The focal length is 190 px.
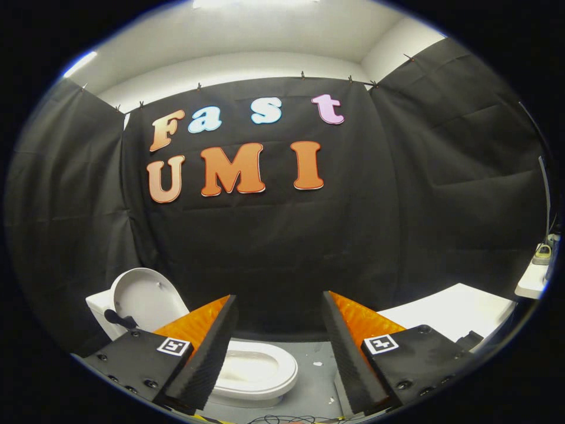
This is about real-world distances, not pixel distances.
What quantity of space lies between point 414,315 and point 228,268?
45.09 inches

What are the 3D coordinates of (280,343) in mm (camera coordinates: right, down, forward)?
(-15, 1193, 1143)

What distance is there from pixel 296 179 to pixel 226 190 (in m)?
0.456

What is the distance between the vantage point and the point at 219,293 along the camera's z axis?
1.237 m

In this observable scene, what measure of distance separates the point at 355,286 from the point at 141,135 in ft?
7.488

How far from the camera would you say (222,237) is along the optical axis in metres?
1.212

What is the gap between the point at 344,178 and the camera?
1152mm

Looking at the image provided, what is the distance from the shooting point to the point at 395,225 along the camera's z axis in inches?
42.44

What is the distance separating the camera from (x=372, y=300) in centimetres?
113.3

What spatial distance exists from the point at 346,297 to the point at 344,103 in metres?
1.628

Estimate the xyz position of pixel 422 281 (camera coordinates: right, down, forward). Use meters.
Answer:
(0.923, 0.520, 0.903)

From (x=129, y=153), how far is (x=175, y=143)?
51.0 cm

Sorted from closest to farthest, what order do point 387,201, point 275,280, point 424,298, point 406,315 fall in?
point 406,315, point 424,298, point 387,201, point 275,280

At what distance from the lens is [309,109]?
1158mm

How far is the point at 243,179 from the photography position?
1.189 metres

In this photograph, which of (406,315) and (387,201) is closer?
(406,315)

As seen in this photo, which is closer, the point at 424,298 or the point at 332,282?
the point at 424,298

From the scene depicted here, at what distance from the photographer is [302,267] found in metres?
1.184

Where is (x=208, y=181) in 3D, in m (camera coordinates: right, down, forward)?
(-0.504, -0.238, 1.203)

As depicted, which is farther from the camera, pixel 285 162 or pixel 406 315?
pixel 285 162

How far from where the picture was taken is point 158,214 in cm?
124.6

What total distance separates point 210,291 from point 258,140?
1303mm

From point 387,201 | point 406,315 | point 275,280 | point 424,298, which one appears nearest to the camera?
point 406,315
